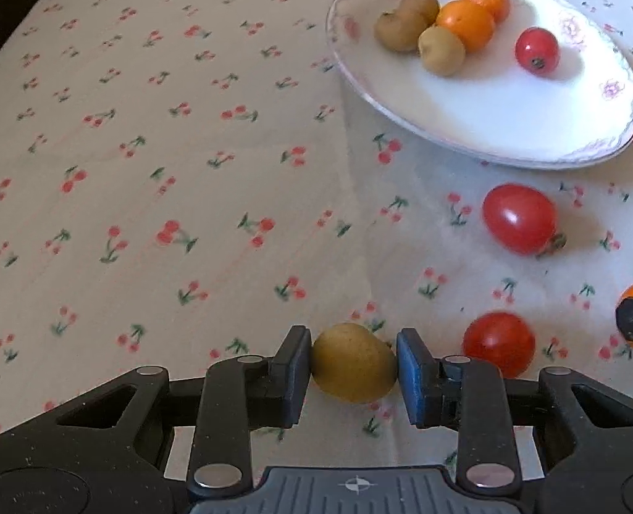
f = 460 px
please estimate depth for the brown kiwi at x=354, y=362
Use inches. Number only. 5.6
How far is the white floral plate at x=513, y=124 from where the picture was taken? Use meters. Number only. 0.228
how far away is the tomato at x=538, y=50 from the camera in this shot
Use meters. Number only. 0.229
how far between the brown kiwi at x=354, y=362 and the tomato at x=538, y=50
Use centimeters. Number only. 21.2
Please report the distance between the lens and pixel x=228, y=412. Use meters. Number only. 0.083
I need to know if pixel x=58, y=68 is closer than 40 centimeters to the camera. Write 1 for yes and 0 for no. 1
